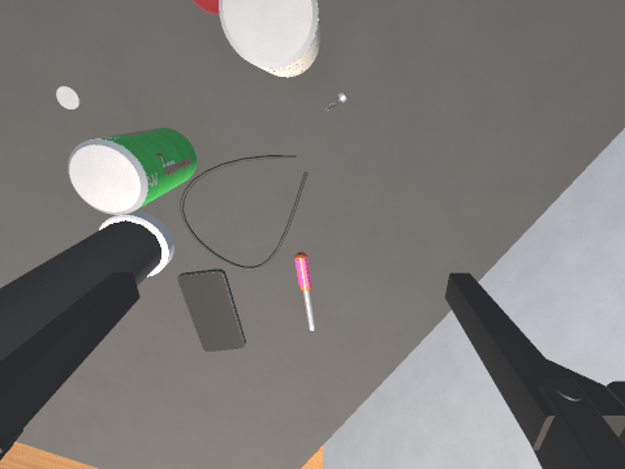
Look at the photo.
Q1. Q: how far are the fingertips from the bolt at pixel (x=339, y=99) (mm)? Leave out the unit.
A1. 295

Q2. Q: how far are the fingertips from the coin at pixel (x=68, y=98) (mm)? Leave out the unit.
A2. 407

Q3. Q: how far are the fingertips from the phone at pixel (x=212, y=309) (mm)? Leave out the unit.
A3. 395

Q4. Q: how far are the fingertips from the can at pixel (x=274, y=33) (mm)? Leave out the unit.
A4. 215

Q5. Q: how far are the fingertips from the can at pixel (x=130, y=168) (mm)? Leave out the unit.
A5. 231

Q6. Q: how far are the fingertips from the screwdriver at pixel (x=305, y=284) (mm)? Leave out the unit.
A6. 331

